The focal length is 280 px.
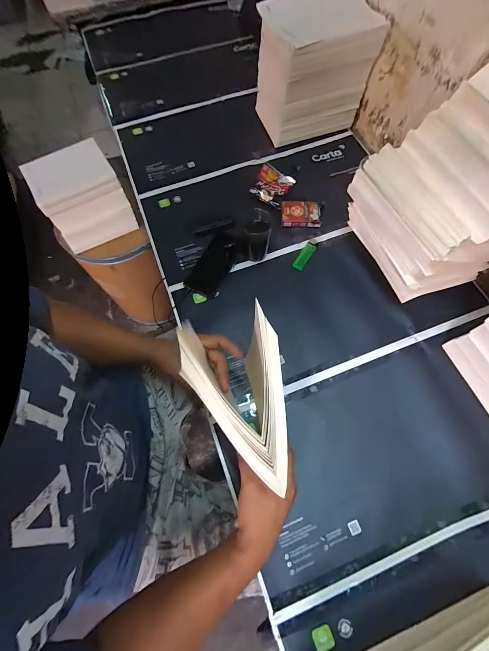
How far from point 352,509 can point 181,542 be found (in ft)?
0.92

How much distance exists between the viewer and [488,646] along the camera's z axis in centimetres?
29.8

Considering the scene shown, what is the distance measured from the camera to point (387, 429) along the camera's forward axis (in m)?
0.49

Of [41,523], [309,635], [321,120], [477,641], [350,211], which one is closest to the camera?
[41,523]

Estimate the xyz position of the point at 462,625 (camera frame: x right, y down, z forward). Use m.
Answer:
(0.270, 0.373, 0.349)

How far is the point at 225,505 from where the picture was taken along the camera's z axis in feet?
1.69

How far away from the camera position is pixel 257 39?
35.35 inches

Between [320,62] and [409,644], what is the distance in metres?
0.98

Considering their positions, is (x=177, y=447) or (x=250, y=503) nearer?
(x=250, y=503)

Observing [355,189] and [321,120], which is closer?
[355,189]

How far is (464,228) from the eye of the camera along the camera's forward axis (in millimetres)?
404

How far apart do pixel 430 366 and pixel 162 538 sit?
55.4 cm

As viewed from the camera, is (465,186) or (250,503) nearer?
(250,503)

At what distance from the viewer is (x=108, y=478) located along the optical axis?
12.81 inches

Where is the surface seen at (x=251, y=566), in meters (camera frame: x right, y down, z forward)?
(0.008, 0.287, 0.335)

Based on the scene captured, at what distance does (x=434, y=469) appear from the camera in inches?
18.07

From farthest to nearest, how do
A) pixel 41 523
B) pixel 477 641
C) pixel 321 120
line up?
pixel 321 120
pixel 477 641
pixel 41 523

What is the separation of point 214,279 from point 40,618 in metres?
0.52

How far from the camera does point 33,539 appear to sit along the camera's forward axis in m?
0.21

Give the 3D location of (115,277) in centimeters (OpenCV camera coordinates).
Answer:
(-48.0, -17.8, 104.3)

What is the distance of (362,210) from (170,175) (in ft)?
1.63

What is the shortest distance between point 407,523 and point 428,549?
0.132 feet

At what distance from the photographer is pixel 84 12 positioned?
42.31 inches
